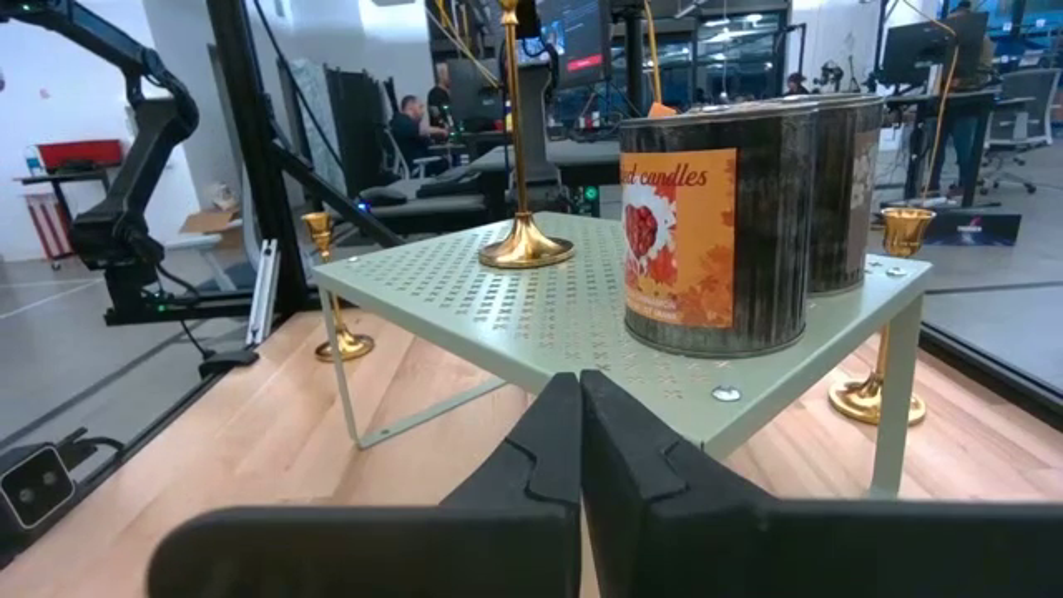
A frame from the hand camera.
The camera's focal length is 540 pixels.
Any idea how wide the orange label is?
Approx. 4 centimeters.
What is the longest measurement of the orange label?
Approx. 6 centimeters.
Of the gold candle stick holder at 854,396 and the orange label, which has the smaller depth?
The orange label.
